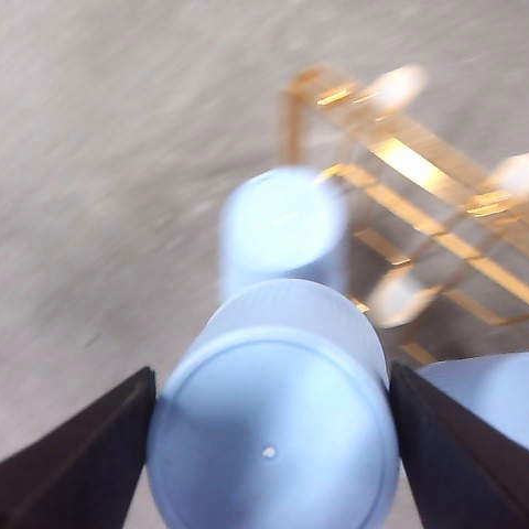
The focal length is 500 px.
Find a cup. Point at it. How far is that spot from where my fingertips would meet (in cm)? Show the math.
Where the fingertips would meet: at (274, 382), depth ≈ 12.3 cm
Cup: at (272, 434), depth ≈ 10.7 cm
Ahead = object depth − fingertip depth = 10.7 − 12.3 = -1.6 cm
Right of the fingertips ≈ 0.0 cm
Down from the fingertips ≈ 0.7 cm
Straight-line distance = √(ahead² + right² + down²) = √((-1.6)² + 0.0² + 0.7²) = 1.7 cm
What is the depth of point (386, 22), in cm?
45.8
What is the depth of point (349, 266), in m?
0.393
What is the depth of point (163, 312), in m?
0.390
